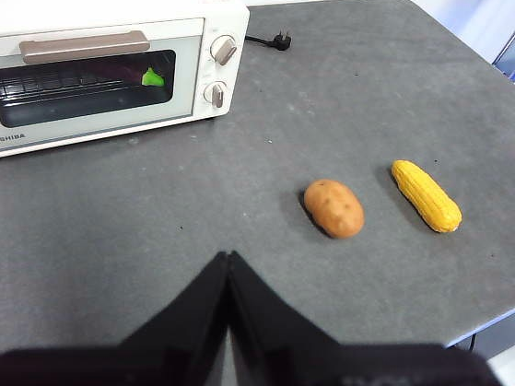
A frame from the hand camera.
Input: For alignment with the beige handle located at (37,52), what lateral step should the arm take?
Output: 19.6 centimetres left.
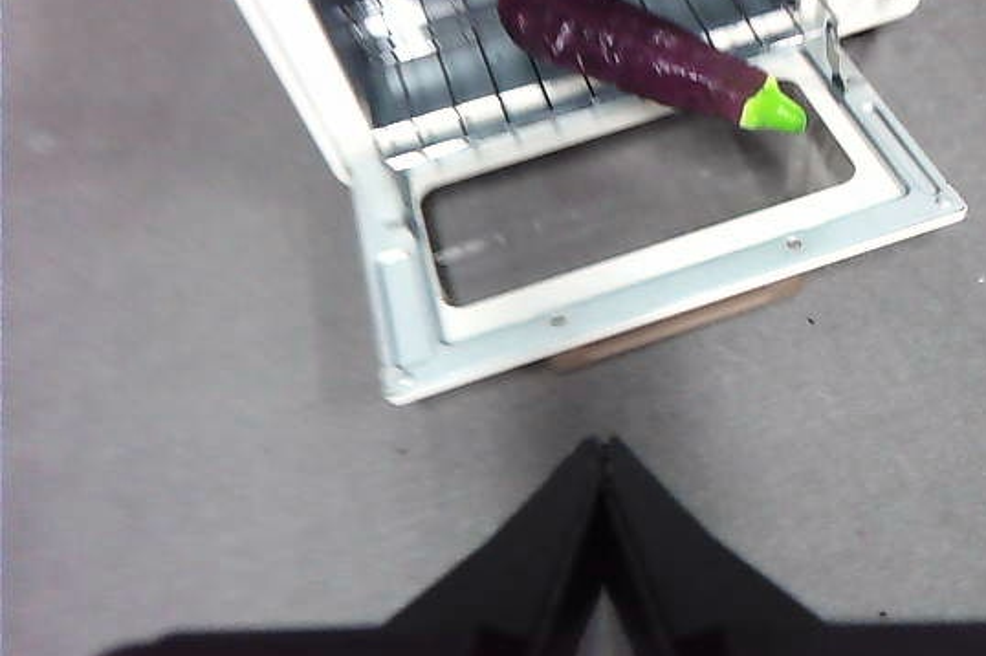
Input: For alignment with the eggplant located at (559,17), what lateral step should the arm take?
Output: 2.2 centimetres left.
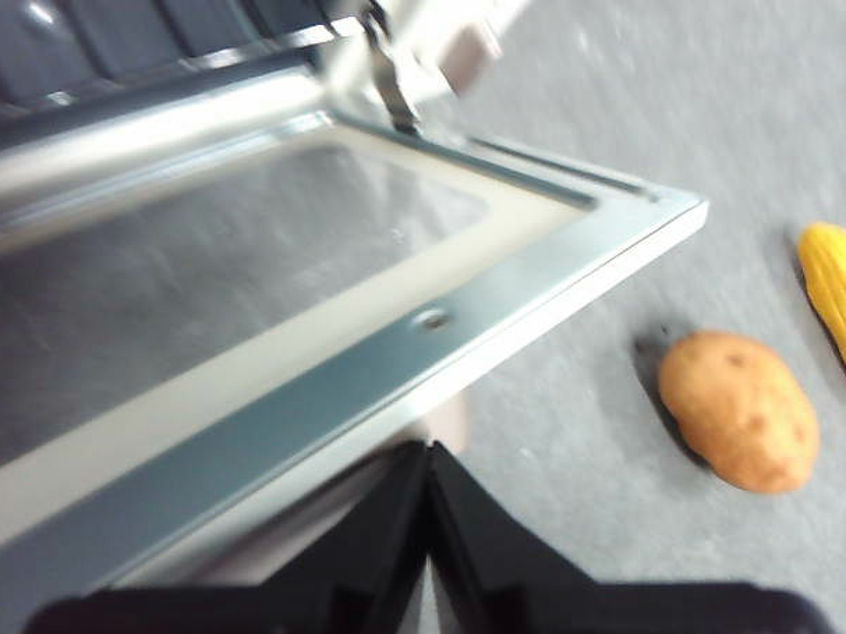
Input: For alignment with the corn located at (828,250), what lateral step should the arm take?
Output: 26.5 centimetres right.
